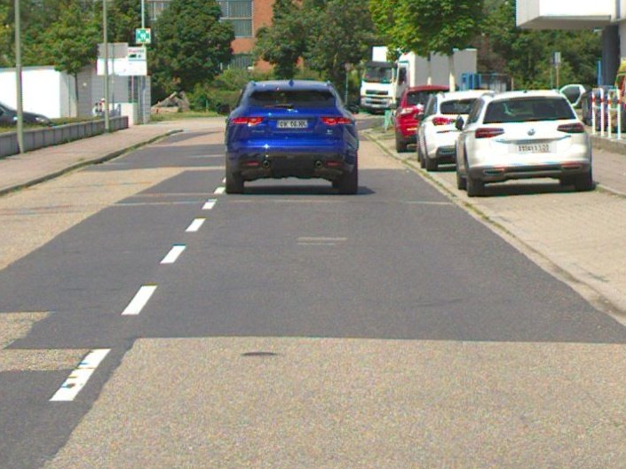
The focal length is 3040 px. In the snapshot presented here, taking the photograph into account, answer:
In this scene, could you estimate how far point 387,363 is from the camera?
1785cm

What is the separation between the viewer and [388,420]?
14.9 meters

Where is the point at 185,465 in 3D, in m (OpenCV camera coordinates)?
(-0.55, 0.98, 13.04)

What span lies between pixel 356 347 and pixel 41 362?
2.02 m

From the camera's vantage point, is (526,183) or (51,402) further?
(526,183)

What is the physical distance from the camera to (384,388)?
1645cm

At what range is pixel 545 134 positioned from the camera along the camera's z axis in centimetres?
4336

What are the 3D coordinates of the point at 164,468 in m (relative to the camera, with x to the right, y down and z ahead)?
(-0.63, 0.99, 12.94)

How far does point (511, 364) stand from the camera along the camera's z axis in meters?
18.0

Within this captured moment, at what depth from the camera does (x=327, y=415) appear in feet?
49.4

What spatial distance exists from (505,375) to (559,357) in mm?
1163

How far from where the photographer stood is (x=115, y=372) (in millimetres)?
17467

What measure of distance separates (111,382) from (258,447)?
10.3 ft

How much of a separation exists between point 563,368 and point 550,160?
84.1ft

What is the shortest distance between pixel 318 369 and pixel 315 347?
1.56m

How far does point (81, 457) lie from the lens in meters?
13.2

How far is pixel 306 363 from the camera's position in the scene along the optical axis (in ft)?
59.0

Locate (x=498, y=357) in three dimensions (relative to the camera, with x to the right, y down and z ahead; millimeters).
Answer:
(1122, 739, 18393)

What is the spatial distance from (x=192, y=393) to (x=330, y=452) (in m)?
2.55
